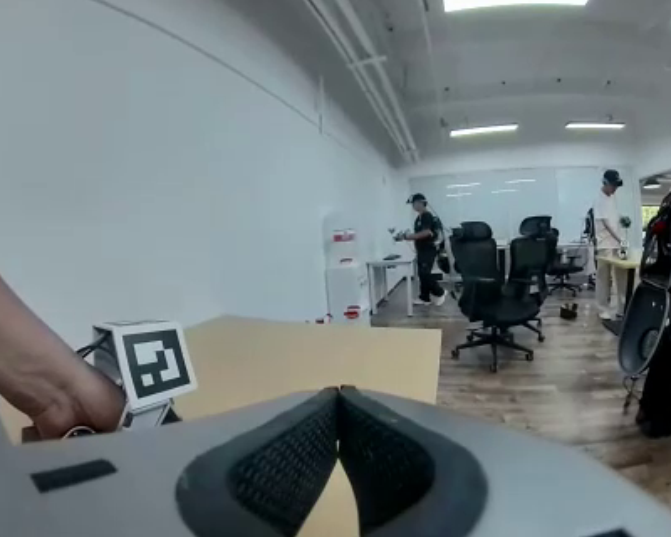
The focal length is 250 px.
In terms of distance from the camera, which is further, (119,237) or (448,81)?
(448,81)

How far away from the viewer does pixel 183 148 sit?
936mm

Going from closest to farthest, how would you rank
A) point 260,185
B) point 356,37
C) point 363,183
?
point 260,185
point 356,37
point 363,183

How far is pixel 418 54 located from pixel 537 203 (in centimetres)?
356.2

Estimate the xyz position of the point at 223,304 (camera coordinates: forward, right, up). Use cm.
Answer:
(116.2, -53.6, -17.5)

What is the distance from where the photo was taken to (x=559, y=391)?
1193mm

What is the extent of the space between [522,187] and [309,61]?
4537mm

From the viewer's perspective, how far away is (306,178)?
6.129ft

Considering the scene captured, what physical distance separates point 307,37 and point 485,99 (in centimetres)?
345.2

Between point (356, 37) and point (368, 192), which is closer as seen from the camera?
point (356, 37)

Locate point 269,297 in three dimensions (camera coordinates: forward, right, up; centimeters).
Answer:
(147.7, -39.4, -17.6)

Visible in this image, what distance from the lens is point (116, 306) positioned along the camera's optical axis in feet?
2.324

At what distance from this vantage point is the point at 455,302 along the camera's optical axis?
3354mm

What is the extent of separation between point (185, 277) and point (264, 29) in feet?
5.607

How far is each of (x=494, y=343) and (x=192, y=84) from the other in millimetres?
2566

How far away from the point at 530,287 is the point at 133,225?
2.722 metres

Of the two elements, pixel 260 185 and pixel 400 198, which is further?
pixel 400 198

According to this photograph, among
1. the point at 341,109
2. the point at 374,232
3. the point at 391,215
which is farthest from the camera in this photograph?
the point at 391,215

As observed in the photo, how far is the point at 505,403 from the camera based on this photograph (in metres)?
1.244

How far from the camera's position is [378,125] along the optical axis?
3864 millimetres

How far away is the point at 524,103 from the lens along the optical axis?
343.2 centimetres

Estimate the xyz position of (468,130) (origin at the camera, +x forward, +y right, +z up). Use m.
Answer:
(3.566, 2.210, 2.299)

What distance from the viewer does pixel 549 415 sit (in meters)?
1.040
